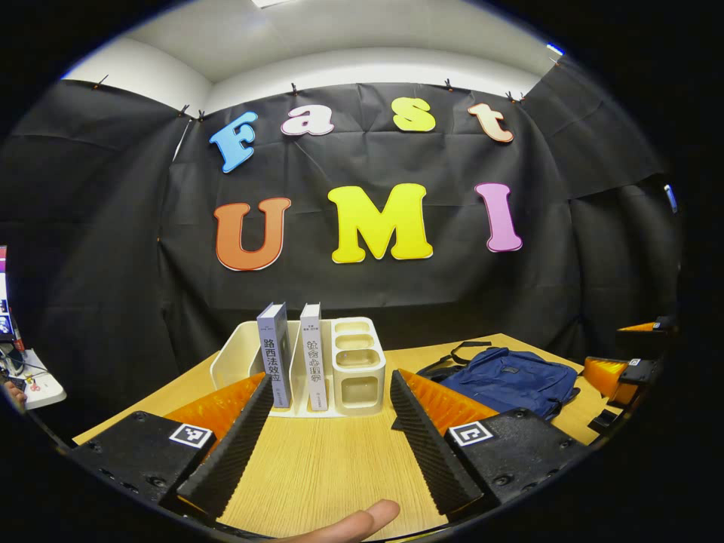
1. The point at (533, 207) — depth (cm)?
About 69.6 cm from the camera.
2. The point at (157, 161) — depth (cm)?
About 64.9 cm from the camera.
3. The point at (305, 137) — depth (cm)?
About 81.6 cm from the camera.
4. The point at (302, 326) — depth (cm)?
About 40.2 cm from the camera.
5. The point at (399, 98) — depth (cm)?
About 82.9 cm from the camera.
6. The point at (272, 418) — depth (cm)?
About 36.2 cm from the camera.
